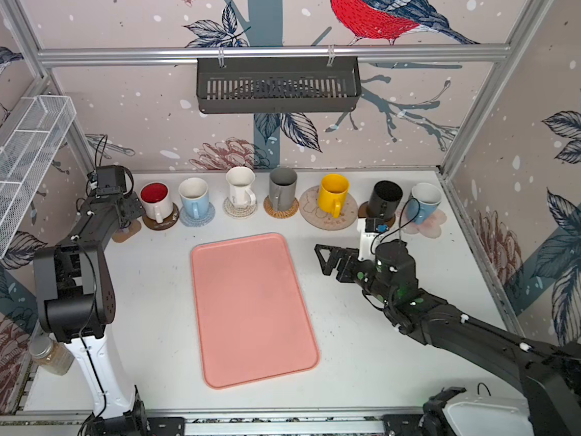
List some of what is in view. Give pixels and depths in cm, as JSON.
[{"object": "red interior white mug", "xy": [157, 205], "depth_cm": 104.3}, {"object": "white blue handled mug", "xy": [423, 202], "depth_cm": 101.5}, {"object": "round bunny print coaster", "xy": [309, 198], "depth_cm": 115.2}, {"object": "white faceted mug", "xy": [239, 179], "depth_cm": 109.2}, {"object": "yellow mug", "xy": [333, 195], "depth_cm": 105.8}, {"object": "black mug", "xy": [385, 197], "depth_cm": 103.0}]
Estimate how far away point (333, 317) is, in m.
0.915
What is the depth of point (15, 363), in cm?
87.4
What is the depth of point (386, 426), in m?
0.752
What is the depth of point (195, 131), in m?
1.170
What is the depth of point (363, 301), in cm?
76.9
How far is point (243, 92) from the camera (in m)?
1.080
